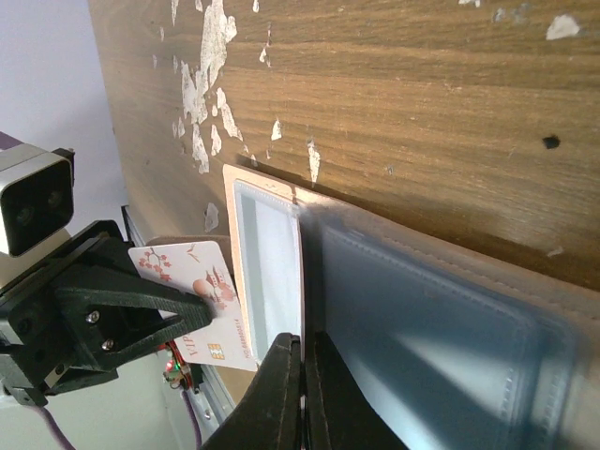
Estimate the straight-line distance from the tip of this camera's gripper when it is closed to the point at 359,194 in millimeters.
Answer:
45

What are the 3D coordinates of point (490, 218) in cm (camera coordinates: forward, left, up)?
(6.9, -3.6, 0.1)

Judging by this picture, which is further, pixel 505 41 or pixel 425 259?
pixel 425 259

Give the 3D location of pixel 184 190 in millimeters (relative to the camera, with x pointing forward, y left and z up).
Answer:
(263, 84, 26)

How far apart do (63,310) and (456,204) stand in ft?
0.658

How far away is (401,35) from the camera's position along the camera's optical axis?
77mm

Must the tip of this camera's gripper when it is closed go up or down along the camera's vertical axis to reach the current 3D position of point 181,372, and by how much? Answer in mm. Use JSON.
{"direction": "down", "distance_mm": 123}

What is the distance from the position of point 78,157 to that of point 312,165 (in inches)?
23.79

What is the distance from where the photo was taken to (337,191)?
10.9cm

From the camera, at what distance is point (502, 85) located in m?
0.062

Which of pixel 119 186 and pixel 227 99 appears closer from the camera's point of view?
pixel 227 99

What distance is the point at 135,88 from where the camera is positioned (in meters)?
0.336

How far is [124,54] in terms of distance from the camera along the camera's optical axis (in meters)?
0.347

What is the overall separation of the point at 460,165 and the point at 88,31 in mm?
639

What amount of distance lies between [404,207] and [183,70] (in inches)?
6.74

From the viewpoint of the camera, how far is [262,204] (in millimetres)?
144

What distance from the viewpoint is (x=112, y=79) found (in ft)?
1.478

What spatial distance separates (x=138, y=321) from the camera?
222mm

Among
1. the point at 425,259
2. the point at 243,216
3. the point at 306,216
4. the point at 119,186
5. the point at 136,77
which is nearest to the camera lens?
the point at 425,259

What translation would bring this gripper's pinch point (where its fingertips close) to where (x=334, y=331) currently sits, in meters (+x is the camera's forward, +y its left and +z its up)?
(0.022, -0.010, -0.001)

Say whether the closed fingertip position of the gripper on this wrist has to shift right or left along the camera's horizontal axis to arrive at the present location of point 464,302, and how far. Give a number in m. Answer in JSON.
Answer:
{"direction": "right", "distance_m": 0.032}

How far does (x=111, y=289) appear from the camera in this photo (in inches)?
7.41

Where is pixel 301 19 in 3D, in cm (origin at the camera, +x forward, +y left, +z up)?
(10.5, 0.0, 6.0)

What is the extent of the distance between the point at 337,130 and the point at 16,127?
0.622m

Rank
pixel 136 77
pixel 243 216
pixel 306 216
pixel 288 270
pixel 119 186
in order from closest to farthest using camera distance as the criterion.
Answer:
pixel 306 216, pixel 288 270, pixel 243 216, pixel 136 77, pixel 119 186

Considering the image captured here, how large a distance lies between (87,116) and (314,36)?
59.5 cm

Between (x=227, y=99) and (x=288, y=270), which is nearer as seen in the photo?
(x=288, y=270)
